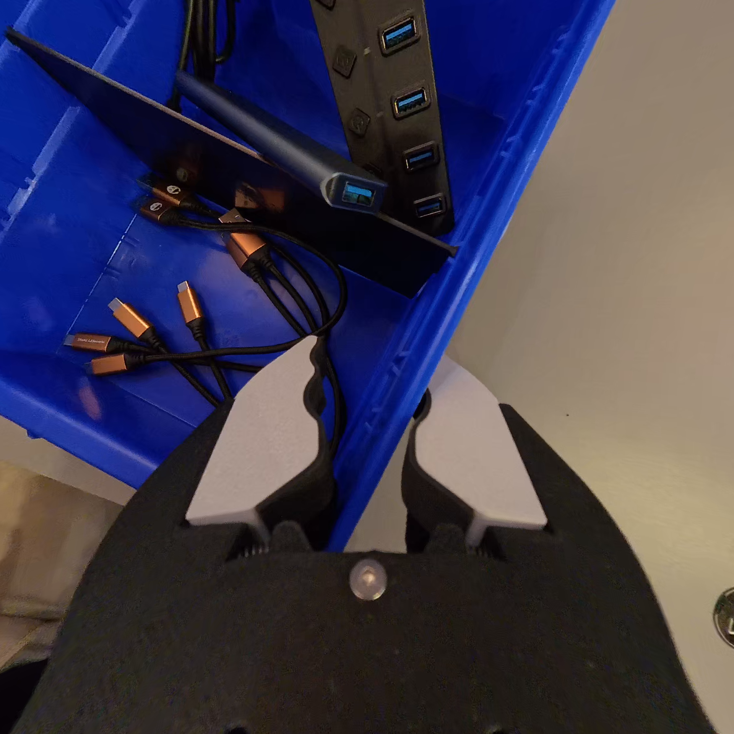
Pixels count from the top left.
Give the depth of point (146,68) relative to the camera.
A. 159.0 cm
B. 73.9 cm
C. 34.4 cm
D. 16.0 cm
D
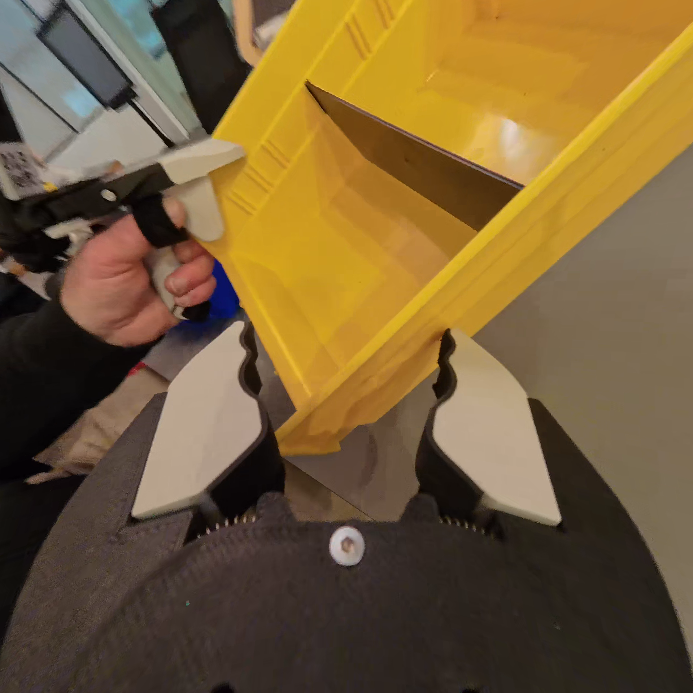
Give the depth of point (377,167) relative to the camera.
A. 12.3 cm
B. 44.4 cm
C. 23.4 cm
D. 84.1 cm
C
